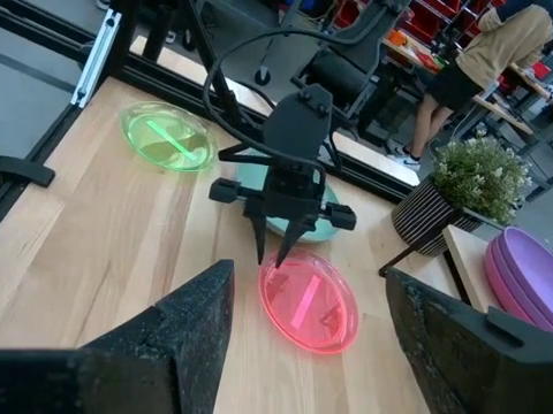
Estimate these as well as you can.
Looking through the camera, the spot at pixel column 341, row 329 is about 50.3 cm away.
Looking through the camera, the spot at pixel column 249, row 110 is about 72.8 cm away.
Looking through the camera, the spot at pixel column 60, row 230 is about 39.9 cm away.
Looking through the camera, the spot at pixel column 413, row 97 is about 314.6 cm away.
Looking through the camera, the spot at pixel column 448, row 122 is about 347.0 cm away.
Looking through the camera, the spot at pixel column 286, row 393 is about 40.6 cm away.
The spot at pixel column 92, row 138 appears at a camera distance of 51.0 cm.
